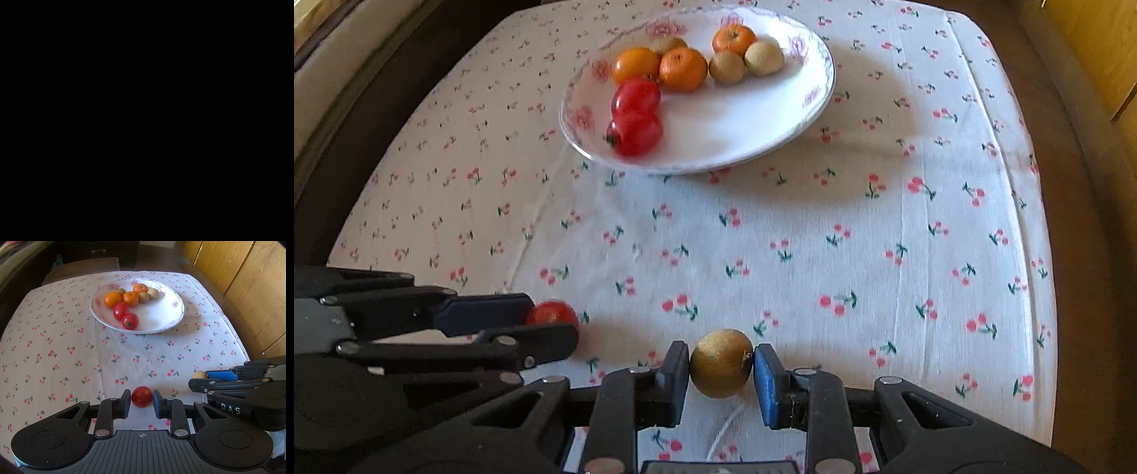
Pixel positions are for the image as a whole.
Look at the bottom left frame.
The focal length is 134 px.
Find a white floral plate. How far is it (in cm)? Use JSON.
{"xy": [166, 319], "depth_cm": 25.2}
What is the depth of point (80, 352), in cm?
20.7
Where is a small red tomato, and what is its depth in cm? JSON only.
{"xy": [142, 396], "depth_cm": 14.7}
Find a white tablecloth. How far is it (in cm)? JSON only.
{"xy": [53, 341], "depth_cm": 20.7}
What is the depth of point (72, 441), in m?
0.050
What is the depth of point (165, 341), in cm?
23.9
